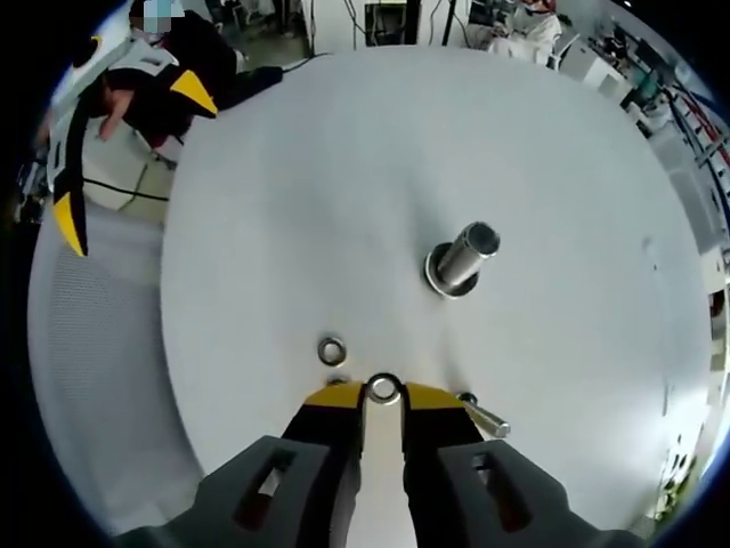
Work out whether pixel (x=387, y=97) or pixel (x=285, y=234) is the more distant one.
Options: pixel (x=285, y=234) | pixel (x=387, y=97)

pixel (x=387, y=97)

what depth is pixel (x=363, y=155) at
Options: 31.4 cm | 19.3 cm

19.3 cm

How far does pixel (x=507, y=142) lie from the point of view of this shot?
Options: 2.6 cm | 20.2 cm | 5.2 cm | 10.2 cm

20.2 cm

Measure pixel (x=267, y=190) to pixel (x=507, y=142), straight line.
Options: 24.7 cm | 65.3 cm | 40.2 cm

24.7 cm

Depth estimate for pixel (x=560, y=413), please.
Options: 13.5 cm | 4.7 cm | 9.5 cm | 6.6 cm

13.5 cm

